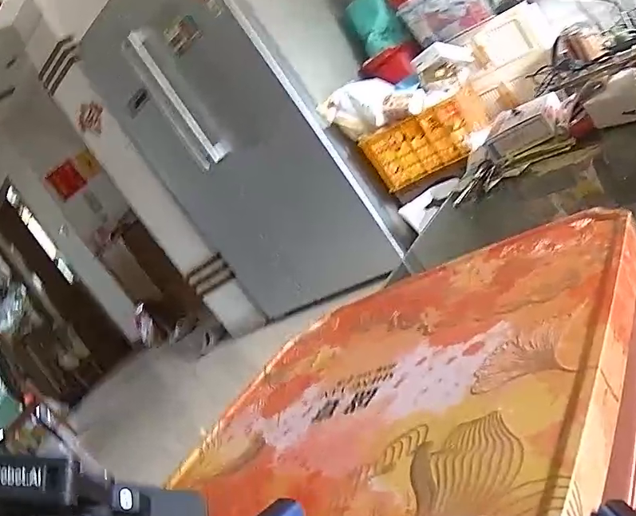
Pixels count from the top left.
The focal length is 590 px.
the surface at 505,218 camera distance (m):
0.58
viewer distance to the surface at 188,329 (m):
4.18
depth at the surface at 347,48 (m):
2.56
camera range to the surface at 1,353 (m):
4.79
